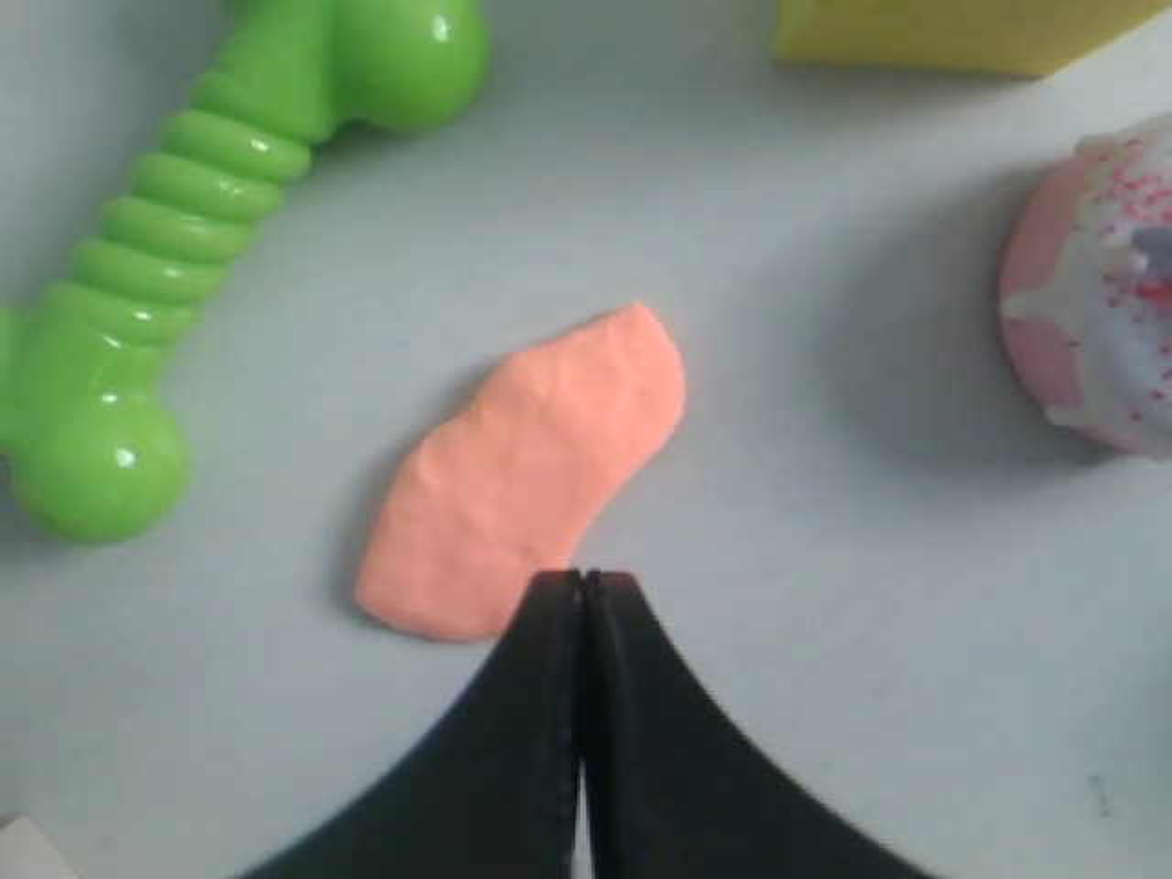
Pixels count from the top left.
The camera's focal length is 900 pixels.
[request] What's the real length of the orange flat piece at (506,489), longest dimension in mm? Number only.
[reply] 85
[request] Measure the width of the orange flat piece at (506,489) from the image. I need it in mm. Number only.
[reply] 36
